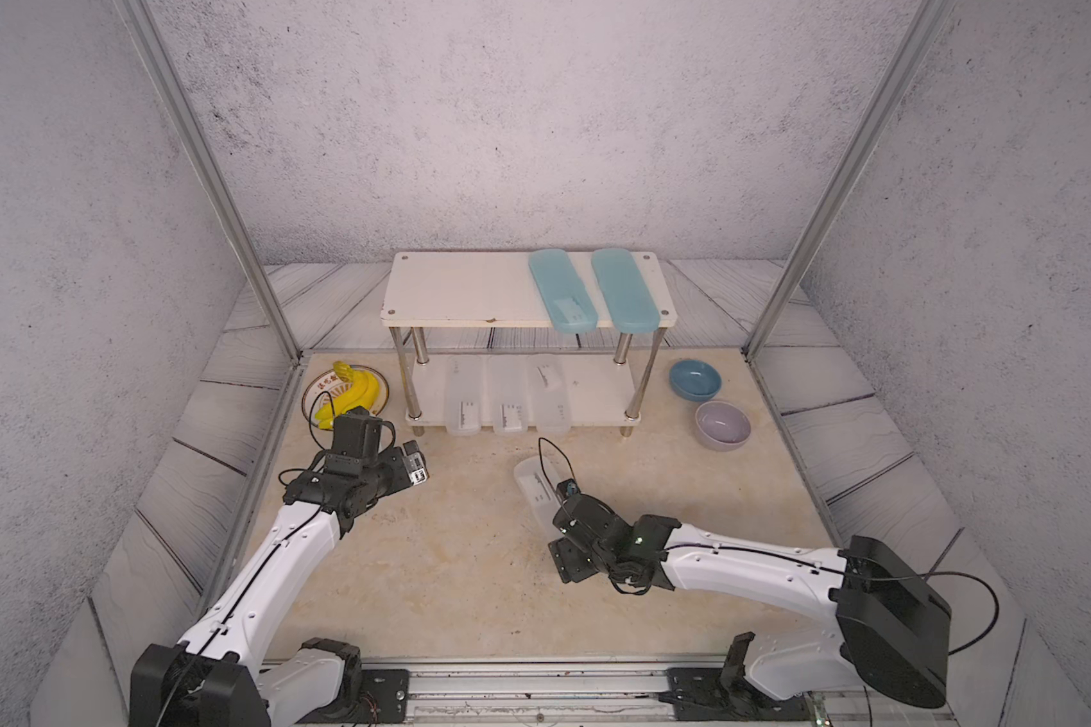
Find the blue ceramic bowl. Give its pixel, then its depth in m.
(694, 379), 1.148 m
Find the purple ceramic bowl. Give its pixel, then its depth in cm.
(722, 426), 105.0 cm
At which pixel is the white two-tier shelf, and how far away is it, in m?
(491, 290), 0.860 m
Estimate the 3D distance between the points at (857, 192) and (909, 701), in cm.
85.9
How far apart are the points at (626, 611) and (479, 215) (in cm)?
80.2
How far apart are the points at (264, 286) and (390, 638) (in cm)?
78.9
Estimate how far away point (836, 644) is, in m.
0.505
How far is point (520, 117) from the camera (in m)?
0.863
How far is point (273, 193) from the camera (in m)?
0.955
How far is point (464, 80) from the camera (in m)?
0.814
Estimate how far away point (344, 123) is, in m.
0.864
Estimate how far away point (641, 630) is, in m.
0.817
